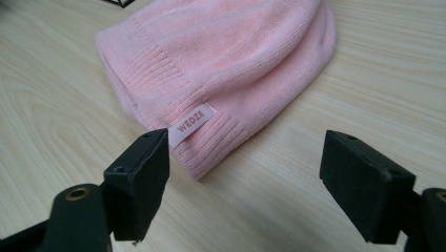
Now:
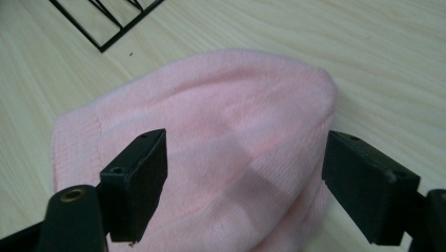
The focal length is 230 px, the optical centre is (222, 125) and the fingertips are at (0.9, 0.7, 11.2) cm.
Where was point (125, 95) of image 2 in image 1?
[161, 2]
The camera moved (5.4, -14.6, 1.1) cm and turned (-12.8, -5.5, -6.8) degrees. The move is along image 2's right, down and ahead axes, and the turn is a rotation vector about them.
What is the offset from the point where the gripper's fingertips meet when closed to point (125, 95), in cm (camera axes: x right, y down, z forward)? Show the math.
Match in image 1: (161, 2)
Lens distortion: small
Corrected for the turn = (161, 2) rotated by (12.8, 5.5, 6.8) degrees = (196, -77)
Parallax in y = -77 - 95 = -172 px
Pixels from centre = -77 - 125 = -202 px
Depth = (focal length * move down - pixels from centre * move ahead) / parallax = (230 * (-14.6) - (-202) * 1.1) / (-172) = (-3358 - (-222.2)) / (-172) = -3135.8 / (-172) = 18.2 cm
Right of the camera = (x - centre x) * depth / focal length = (125 - 222) * 18.2 / 230 = -7.7 cm
Down from the camera = (y - centre y) * depth / focal length = (95 - 125) * 18.2 / 230 = -2.4 cm
Offset = (right, down, depth) - fingertips = (-7.7, -2.4, 18.2) - (0.9, 0.7, 11.2) = (-8.6, -3.1, 7.0) cm
Between the fingers? no
